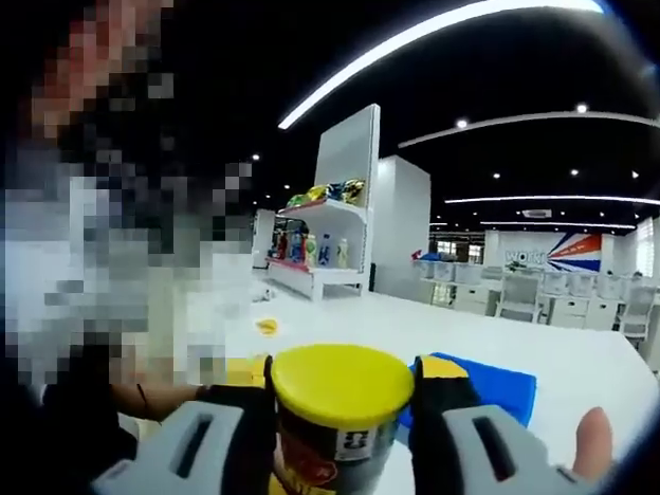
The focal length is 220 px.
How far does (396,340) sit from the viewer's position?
63.7 cm

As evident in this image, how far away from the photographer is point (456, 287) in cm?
222.1

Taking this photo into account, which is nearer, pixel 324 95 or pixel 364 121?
pixel 364 121

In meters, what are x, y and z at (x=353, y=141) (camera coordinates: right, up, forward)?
(0.167, 0.784, 1.508)

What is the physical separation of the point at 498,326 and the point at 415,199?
9.297ft

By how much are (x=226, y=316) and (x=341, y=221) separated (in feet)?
3.19

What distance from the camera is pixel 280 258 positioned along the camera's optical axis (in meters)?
1.55

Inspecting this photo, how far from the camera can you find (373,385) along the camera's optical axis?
81 millimetres

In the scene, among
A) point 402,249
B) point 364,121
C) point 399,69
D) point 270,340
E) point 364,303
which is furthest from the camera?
point 402,249

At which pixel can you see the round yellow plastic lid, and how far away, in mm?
(342, 384), 81 mm

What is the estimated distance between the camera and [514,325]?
2.202 ft

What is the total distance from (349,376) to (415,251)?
10.793 feet

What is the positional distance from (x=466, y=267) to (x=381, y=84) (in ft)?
7.83

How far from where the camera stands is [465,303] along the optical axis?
2.09 m

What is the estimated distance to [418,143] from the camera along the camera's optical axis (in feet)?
10.23

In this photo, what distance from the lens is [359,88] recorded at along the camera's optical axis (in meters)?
2.19

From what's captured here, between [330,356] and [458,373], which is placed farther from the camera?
[330,356]

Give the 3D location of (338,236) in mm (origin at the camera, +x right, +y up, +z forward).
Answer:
(60, 74, 1476)
